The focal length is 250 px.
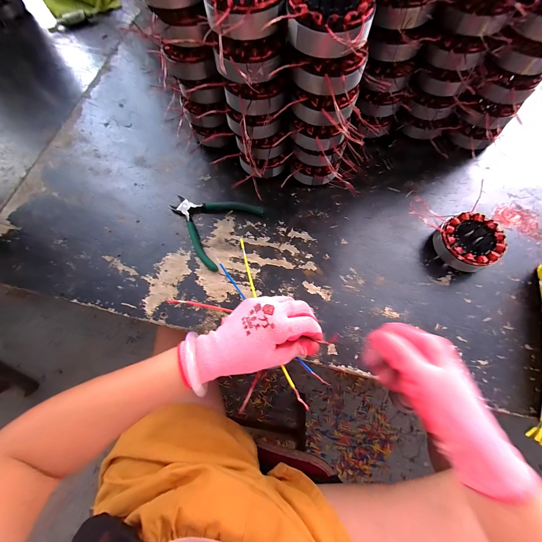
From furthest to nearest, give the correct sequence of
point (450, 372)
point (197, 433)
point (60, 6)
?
point (60, 6), point (197, 433), point (450, 372)

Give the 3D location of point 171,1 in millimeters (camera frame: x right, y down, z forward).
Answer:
(-115, -310, 283)

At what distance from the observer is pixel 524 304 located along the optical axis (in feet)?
1.18

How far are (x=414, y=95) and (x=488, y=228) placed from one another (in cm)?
24.6

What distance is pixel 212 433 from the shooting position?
39.6 centimetres

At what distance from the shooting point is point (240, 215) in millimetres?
415

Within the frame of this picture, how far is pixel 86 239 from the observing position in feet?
1.30

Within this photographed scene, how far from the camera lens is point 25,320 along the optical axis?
890 millimetres

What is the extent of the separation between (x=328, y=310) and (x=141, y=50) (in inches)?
27.39

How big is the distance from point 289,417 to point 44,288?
28.59 inches

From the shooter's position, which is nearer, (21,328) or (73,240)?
(73,240)

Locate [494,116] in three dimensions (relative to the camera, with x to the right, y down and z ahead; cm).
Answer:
(36.5, -25.3, 40.2)

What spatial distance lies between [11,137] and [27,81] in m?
0.24

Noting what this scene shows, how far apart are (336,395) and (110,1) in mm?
1227

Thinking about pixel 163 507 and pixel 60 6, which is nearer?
pixel 163 507

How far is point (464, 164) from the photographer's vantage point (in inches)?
17.74

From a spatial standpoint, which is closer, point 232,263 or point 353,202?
point 232,263

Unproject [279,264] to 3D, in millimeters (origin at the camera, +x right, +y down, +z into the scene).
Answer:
(14, -10, 387)

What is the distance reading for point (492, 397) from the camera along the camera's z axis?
12.51 inches

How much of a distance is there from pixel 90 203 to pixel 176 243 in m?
0.17

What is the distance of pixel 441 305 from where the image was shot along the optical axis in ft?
1.19

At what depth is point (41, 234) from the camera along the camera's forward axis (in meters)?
0.39

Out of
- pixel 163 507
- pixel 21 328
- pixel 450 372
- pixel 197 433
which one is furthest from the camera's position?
pixel 21 328
